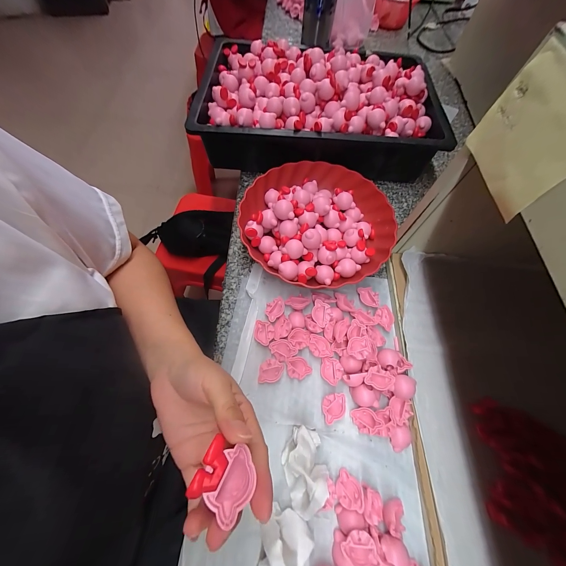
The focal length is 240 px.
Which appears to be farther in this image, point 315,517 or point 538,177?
point 315,517

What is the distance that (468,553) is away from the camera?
0.813 feet

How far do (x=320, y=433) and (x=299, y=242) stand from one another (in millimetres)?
252

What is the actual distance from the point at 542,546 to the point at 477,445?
9.3cm

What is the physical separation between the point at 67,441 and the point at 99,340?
0.217ft

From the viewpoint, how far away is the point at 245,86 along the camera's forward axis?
0.440 m

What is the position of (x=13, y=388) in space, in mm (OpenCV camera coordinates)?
(-157, 61, 141)

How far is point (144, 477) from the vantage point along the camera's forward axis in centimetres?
22.0

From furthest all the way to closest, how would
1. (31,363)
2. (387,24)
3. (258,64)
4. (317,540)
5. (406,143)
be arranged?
(387,24) → (258,64) → (406,143) → (317,540) → (31,363)

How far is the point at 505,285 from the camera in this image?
14.05 inches

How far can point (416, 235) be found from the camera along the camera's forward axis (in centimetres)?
34.3

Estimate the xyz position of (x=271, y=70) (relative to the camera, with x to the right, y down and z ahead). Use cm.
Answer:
(-2.2, -39.6, 44.9)

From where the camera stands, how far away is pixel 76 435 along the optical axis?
16.3cm

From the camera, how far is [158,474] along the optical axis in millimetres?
242

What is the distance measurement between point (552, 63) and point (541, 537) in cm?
42.1

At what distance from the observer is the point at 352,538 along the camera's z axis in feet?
0.778

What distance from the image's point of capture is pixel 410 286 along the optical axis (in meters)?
0.361

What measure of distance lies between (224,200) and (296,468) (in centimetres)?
76.6

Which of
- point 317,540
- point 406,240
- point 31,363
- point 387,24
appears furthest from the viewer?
point 387,24

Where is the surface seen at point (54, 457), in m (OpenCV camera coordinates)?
(-0.144, 0.109, 0.152)

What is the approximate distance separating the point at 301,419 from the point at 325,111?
1.582 ft

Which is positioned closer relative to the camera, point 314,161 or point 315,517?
point 315,517
